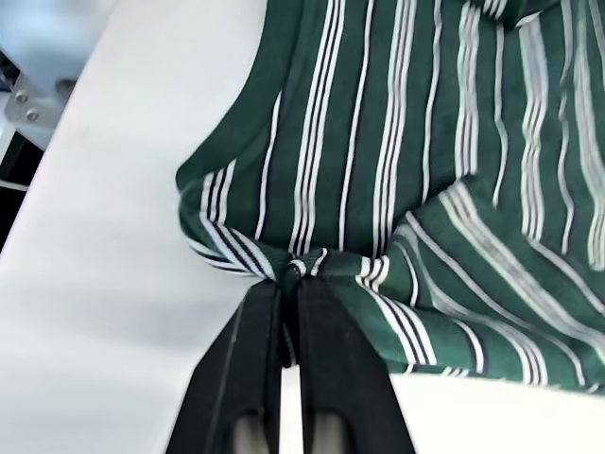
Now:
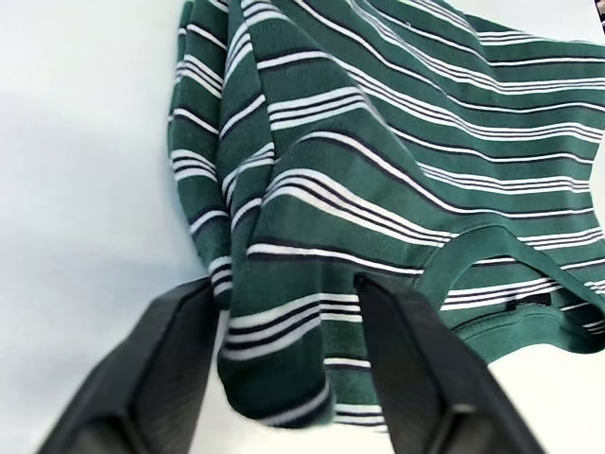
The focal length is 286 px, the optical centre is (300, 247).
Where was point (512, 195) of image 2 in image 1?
out of view
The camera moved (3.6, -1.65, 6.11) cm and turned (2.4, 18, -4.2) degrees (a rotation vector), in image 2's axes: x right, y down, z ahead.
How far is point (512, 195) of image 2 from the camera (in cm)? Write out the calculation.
Same point in image 1: out of view, so can't triangulate
Estimated depth ≈ 18.0 cm
